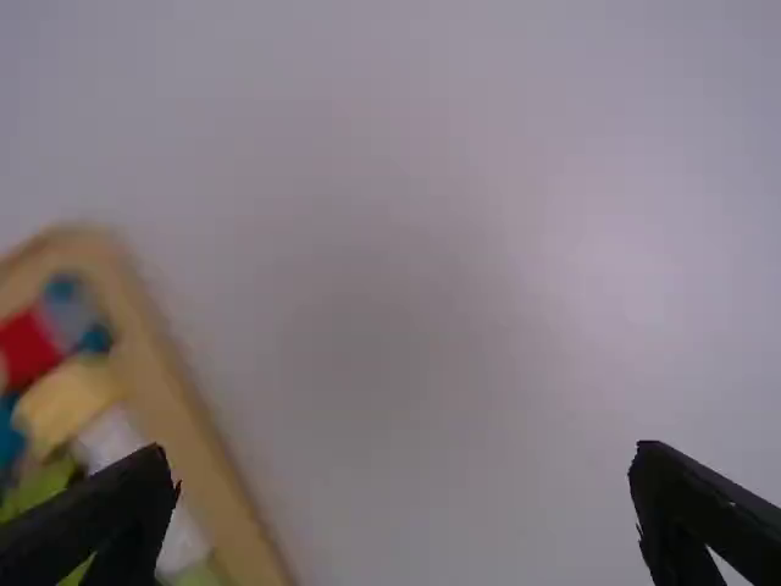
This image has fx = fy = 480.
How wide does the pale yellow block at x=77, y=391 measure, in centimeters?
~3.3 cm
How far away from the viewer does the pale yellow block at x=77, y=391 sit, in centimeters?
~25.7 cm
